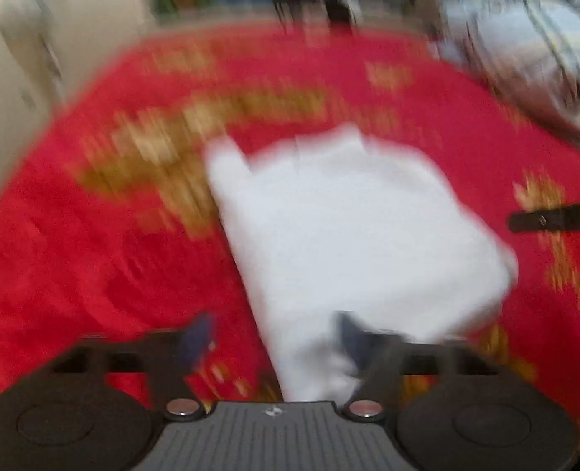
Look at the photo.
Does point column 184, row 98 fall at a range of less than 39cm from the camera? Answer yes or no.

no

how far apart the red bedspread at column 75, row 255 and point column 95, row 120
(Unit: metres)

0.434m

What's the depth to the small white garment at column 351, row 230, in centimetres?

25.8cm

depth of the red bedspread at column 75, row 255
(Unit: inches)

11.2in

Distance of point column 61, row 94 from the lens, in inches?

56.0in

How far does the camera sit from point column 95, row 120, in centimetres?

55.6cm

